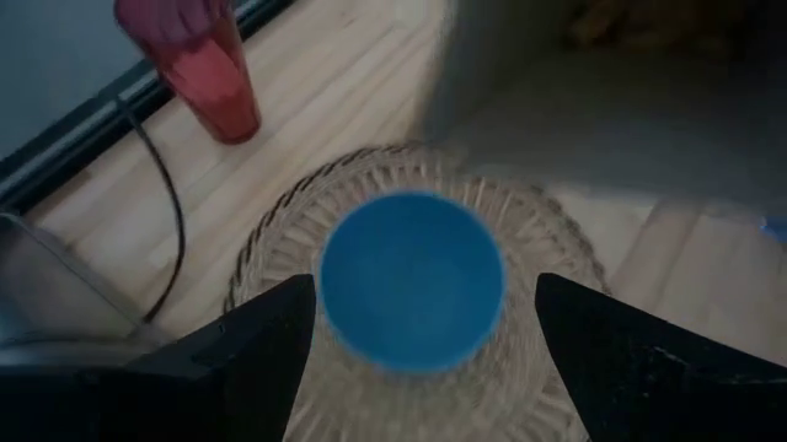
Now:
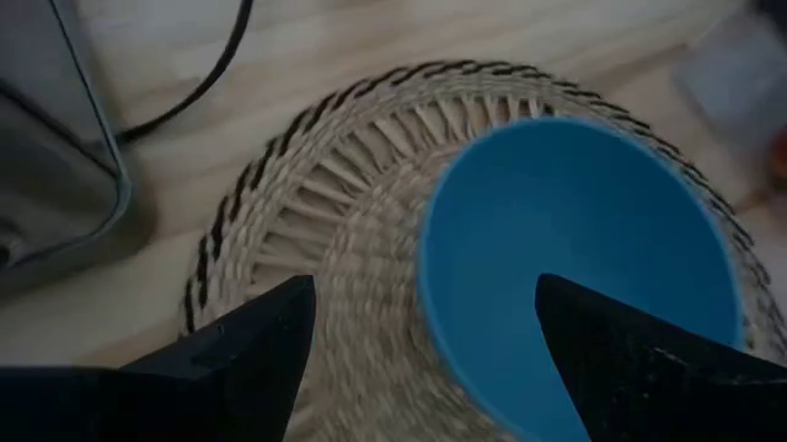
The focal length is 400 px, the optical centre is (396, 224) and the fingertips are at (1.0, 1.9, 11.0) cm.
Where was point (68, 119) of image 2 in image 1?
[107, 327]
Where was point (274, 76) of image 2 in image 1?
[214, 238]
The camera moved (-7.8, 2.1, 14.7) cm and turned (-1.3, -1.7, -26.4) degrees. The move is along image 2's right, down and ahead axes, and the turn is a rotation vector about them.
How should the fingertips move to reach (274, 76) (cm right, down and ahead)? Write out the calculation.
In image 1: (214, 238)
Lens distortion: small
Corrected for the turn = (214, 238) rotated by (1.3, 1.7, 26.4) degrees = (242, 150)
Parallax in y = 150 - 76 = 74 px
Pixels from centre = 150 - 224 = -74 px
Depth = (focal length · move down - pixels from centre · move ahead) / parallax = (400 · 2.1 - (-74) · 14.7) / 74 = (840 - (-1087.8)) / 74 = 1927.8 / 74 = 26.1 cm
Right of the camera = (x - centre x) · depth / focal length = (274 - 396) · 26.1 / 400 = -8.0 cm
Down from the camera = (y - centre y) · depth / focal length = (76 - 224) · 26.1 / 400 = -9.7 cm
From the fingertips = (right, down, depth) - fingertips = (-8.0, -9.7, 26.1) - (1.0, 1.9, 11.0) = (-9.0, -11.6, 15.1) cm
Would the fingertips close on that exact spot? no
